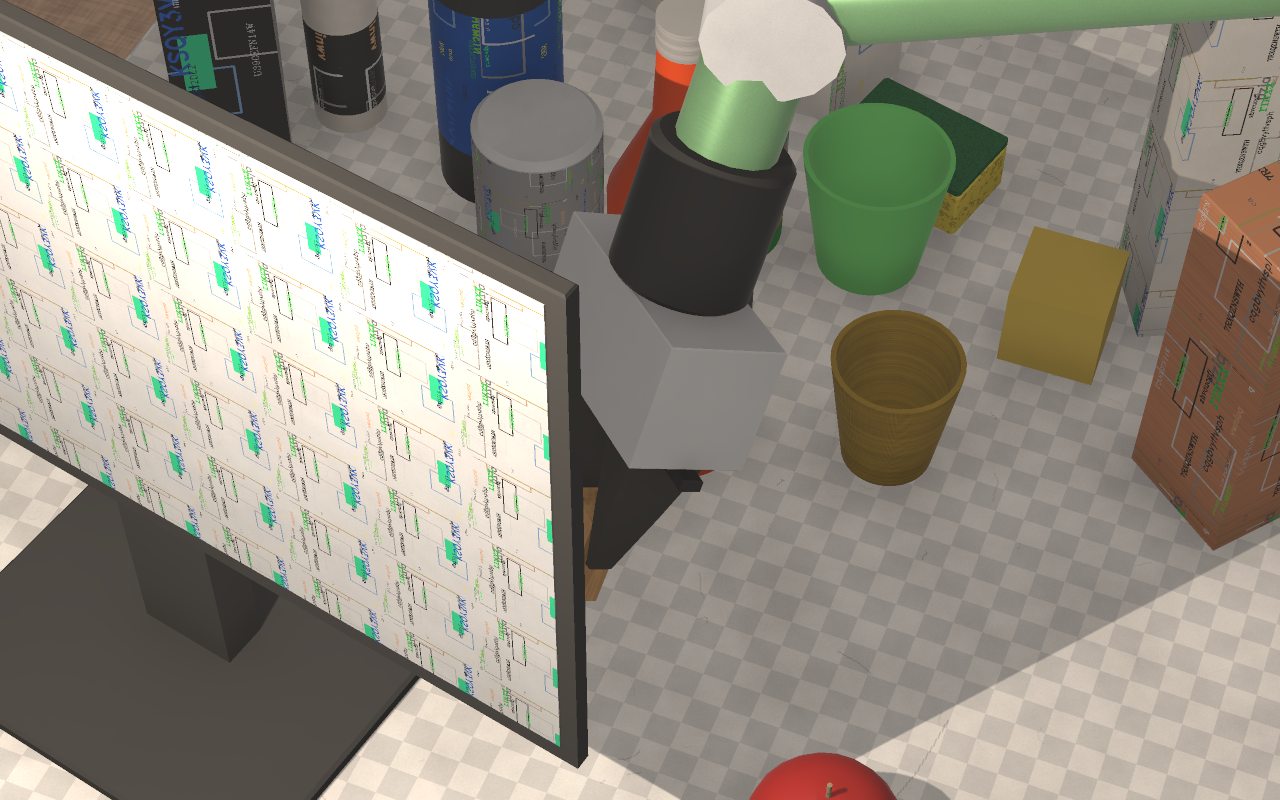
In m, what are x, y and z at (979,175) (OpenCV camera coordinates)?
(0.200, -0.133, 1.411)

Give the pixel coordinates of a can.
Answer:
(536, 165)

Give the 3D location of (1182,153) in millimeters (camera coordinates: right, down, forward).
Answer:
(286, -130, 1261)

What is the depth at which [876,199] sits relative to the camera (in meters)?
1.416

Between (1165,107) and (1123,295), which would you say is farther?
(1123,295)

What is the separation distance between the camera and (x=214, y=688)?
3.961 feet

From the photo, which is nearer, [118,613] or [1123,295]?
[118,613]

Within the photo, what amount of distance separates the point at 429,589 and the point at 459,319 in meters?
0.192

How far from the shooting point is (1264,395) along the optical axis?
117.6 centimetres

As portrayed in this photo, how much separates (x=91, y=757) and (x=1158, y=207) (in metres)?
0.637

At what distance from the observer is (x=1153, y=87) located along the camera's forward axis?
59.29 inches

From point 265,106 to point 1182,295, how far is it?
53.2 cm

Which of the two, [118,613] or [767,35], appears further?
[118,613]

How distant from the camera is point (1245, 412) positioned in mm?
1197

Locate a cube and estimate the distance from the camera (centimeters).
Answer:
(1062, 305), 131.5 centimeters

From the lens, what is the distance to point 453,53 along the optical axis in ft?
4.428

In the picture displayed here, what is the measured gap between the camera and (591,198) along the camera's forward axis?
134.4cm

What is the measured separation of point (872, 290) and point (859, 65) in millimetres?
162

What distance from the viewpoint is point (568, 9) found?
60.97 inches
